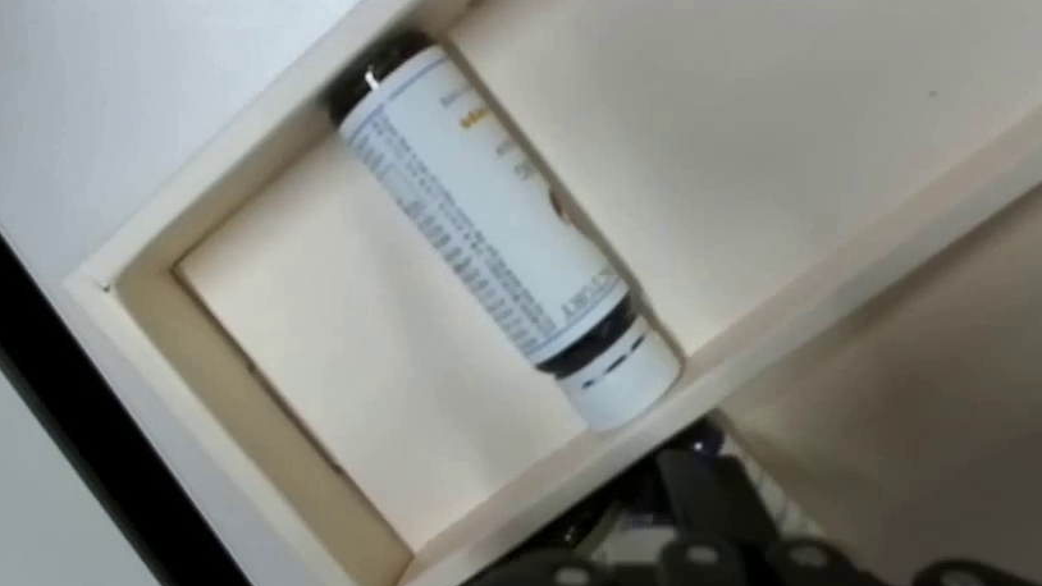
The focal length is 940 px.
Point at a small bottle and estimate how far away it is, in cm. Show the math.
Location: (419, 124)
Edge pixels: (362, 58), (651, 403)
Size in pixels = √((651 − 362)² + (403 − 58)²) = 450 px
Actual size ≈ 8.1 cm
Distance = focal length × actual size / size in pixels = 940 × 8.1 / 450 = 16.9 cm
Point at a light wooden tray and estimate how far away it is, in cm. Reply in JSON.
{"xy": [789, 105], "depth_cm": 18.1}
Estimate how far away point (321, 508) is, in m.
0.192
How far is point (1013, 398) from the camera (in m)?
0.192
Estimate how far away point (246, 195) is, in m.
0.190
